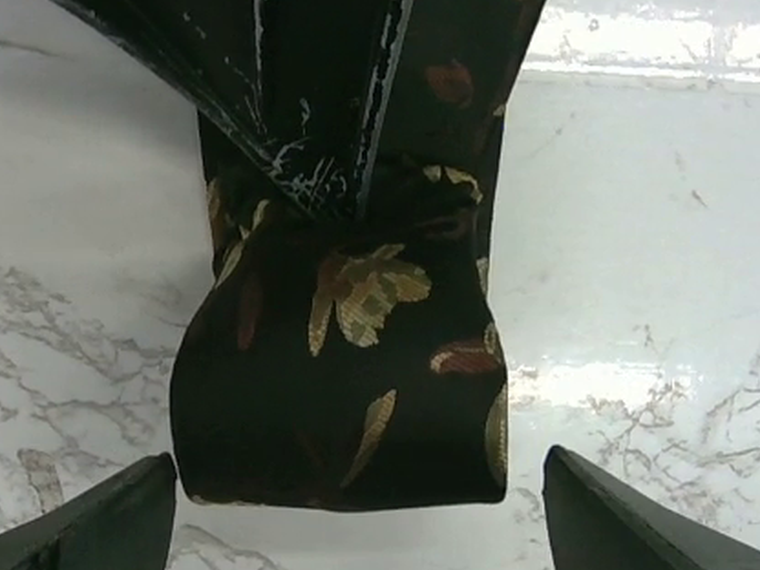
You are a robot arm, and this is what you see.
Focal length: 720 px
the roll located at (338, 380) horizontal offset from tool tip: left 0.3 centimeters
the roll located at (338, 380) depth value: 13.0 centimeters
